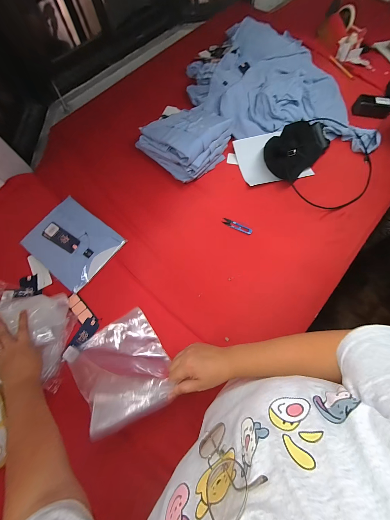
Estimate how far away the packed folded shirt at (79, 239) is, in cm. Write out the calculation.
Endpoints: (45, 217), (101, 269)
True size ≈ 24.0 cm
Apparent size = √((101 − 45)² + (269 − 217)²) = 76 px
Focal length ≈ 200 px
Depth = focal length × true size / apparent size = 200 × 24.0 / 76 = 63.2 cm
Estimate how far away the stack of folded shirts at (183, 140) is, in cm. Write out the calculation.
Endpoints: (135, 145), (227, 145)
True size ≈ 32.0 cm
Apparent size = 227 − 135 = 92 px
Depth = focal length × true size / apparent size = 200 × 32.0 / 92 = 69.6 cm
